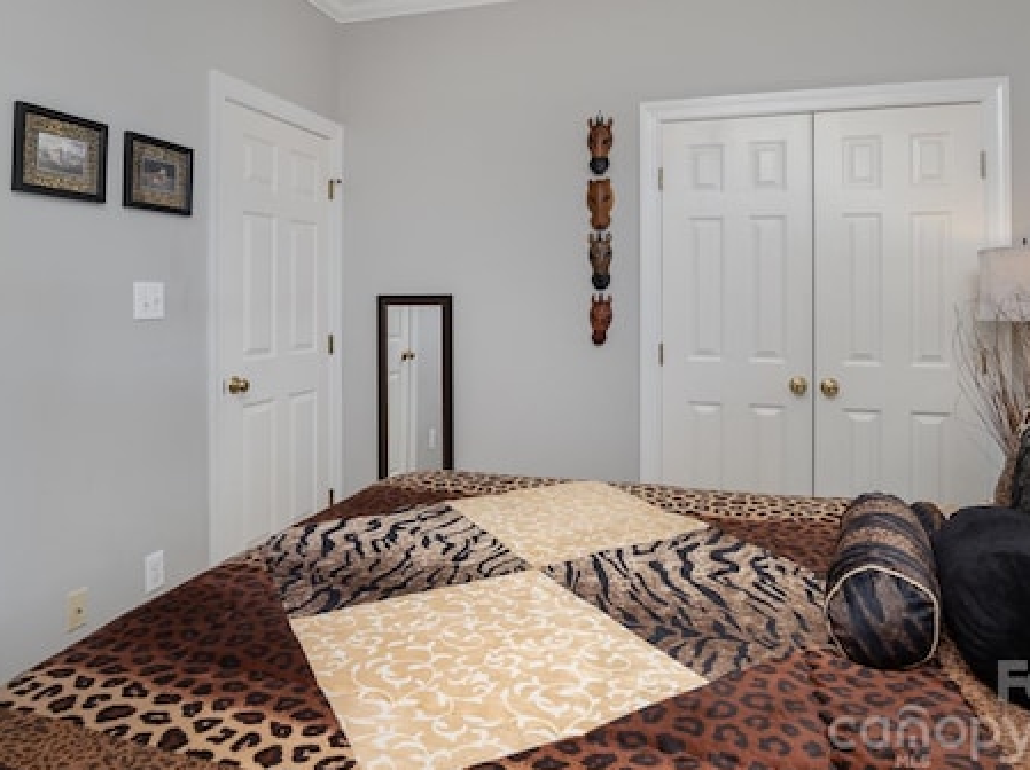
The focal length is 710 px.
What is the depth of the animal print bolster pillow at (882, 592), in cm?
100.2
